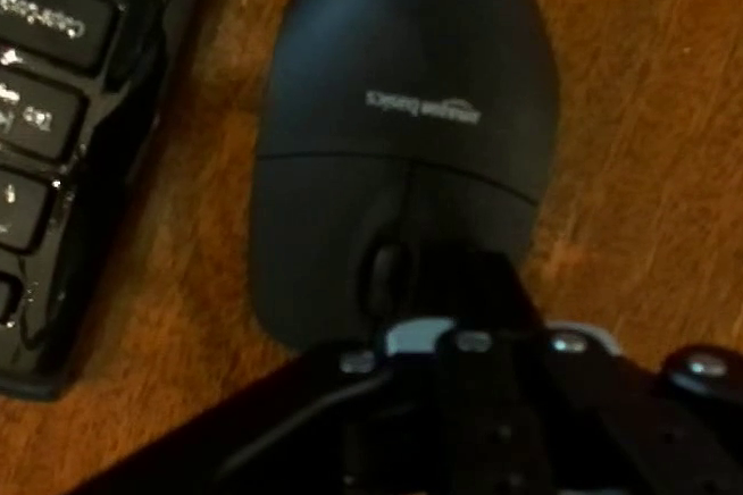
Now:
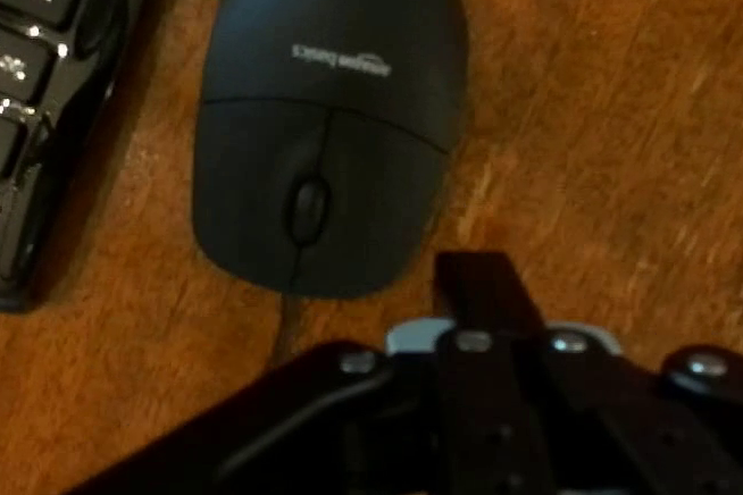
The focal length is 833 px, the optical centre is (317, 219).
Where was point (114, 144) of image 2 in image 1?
[151, 198]
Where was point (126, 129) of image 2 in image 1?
[165, 180]
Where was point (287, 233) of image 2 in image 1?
[362, 296]
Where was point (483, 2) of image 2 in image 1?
[563, 20]
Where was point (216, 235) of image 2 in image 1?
[278, 301]
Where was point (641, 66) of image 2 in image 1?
[740, 85]
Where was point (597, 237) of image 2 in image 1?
[696, 278]
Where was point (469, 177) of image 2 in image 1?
[553, 217]
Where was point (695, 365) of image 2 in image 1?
on the gripper
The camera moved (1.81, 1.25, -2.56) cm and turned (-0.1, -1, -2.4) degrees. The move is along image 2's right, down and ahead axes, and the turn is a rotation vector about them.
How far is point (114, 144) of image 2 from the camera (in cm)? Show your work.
Match in image 1: (151, 198)
Lens distortion: small
Without the rotation = (151, 198) rotated by (0.1, 1, 2.4) degrees = (167, 190)
Shift in x = 167 - 114 = 53 px
Pixels from centre = 167 - 317 = -150 px
Depth = (focal length × move right - pixels from centre × move ahead) / shift = (833 × 1.81 - (-150) × (-2.56)) / 53 = (1507.73 - 384) / 53 = 1123.73 / 53 = 21.2 cm
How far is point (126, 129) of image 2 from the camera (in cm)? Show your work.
Match in image 1: (165, 180)
Lens distortion: small
Without the rotation = (165, 180) rotated by (0.1, 1, 2.4) degrees = (182, 173)
Shift in x = 182 - 126 = 56 px
Pixels from centre = 182 - 317 = -135 px
Depth = (focal length × move right - pixels from centre × move ahead) / shift = (833 × 1.81 - (-135) × (-2.56)) / 56 = (1507.73 - 345.6) / 56 = 1162.13 / 56 = 20.8 cm
